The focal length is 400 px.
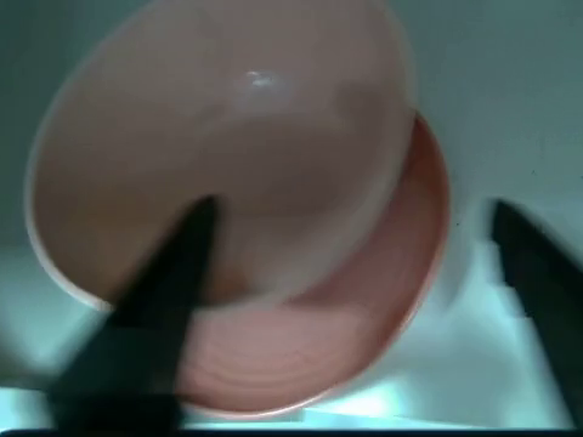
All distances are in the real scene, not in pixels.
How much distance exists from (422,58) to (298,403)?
15.0 cm

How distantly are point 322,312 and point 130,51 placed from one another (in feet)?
0.449

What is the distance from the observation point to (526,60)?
0.148 m

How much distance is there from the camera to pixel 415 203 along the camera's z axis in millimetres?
140

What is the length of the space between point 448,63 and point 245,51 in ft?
0.293

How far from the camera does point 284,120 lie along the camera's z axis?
0.593ft

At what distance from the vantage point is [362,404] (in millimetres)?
137

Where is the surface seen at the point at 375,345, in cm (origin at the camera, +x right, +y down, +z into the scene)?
(2.9, 4.3, 13.3)

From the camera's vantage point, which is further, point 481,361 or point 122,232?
point 122,232

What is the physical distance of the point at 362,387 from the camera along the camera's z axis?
0.138 metres

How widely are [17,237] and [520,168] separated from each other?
10.98 inches

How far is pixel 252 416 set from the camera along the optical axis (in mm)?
145

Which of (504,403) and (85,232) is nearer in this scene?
(504,403)

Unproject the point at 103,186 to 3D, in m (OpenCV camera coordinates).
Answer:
(-0.078, -0.013, 0.174)

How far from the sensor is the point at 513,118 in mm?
143

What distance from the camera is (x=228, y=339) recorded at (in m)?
0.161

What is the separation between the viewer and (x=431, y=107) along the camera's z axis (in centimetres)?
16.1

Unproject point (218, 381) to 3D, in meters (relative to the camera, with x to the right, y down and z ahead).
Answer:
(-0.028, 0.064, 0.157)

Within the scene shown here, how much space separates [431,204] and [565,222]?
0.144 ft

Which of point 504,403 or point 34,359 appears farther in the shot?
point 34,359

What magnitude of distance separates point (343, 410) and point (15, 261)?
0.710 feet
